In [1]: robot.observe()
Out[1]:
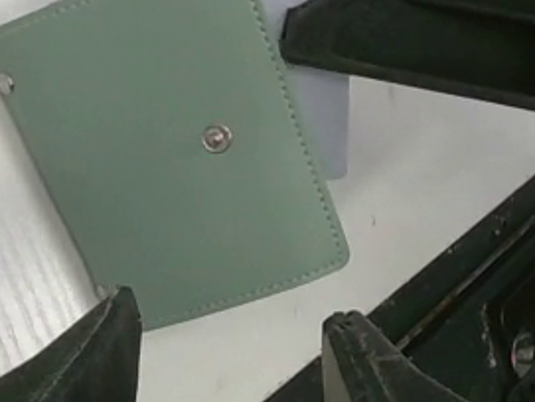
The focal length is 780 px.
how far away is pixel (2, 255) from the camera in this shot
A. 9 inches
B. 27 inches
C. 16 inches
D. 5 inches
A
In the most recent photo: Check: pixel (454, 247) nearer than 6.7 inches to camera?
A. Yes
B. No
B
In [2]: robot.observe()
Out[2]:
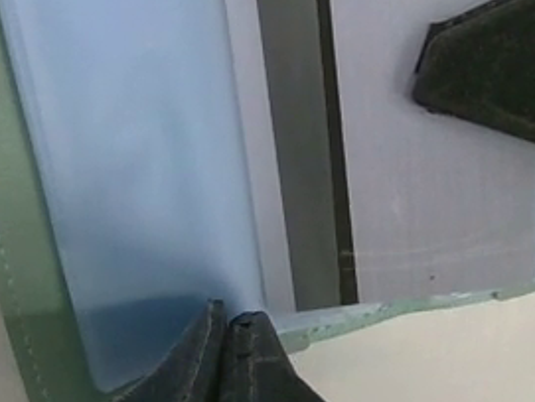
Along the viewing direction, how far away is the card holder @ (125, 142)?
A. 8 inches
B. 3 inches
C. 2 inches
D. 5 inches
D
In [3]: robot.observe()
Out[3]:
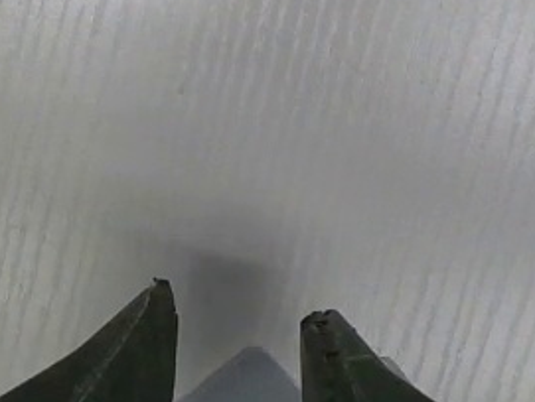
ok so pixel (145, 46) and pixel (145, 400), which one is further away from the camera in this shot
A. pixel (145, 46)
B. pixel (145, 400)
A
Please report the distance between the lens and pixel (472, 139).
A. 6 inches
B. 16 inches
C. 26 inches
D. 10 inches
A
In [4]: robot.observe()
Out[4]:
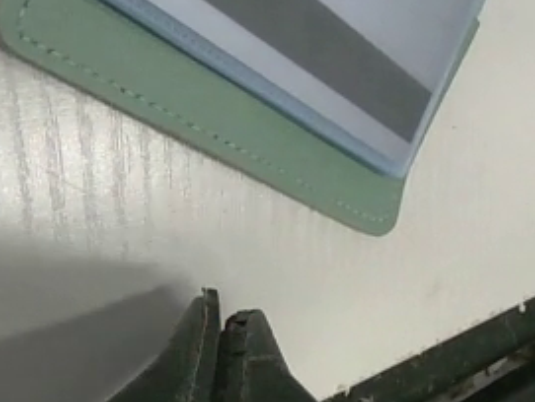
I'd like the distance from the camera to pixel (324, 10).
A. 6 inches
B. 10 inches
A
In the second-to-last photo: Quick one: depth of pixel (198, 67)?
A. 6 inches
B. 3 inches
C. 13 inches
A
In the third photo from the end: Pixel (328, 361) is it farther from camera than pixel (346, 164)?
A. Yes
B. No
A
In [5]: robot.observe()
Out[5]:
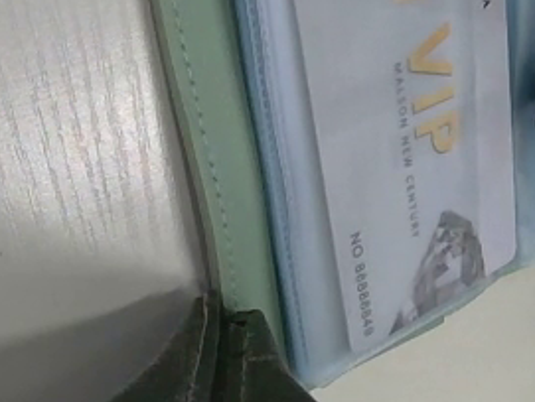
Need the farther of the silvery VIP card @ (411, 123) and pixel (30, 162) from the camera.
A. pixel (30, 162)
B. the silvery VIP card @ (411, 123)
B
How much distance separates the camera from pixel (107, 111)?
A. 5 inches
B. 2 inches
A
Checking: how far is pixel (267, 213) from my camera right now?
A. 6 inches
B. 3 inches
A
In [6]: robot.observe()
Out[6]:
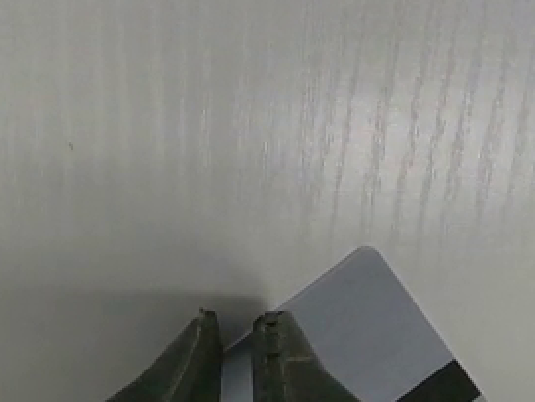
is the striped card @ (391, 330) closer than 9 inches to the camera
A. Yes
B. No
A
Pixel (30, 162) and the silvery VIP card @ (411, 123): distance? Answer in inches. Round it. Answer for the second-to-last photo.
3 inches
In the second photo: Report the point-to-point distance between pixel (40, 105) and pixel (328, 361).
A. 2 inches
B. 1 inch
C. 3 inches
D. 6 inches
C
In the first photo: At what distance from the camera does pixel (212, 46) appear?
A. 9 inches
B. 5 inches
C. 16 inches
A
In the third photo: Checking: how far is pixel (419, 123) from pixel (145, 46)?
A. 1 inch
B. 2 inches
B
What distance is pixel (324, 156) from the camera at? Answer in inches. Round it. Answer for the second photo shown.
6 inches
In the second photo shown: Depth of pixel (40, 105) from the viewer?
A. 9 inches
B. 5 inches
B
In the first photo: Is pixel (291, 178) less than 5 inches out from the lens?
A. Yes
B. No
B
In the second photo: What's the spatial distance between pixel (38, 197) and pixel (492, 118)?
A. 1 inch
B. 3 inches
B
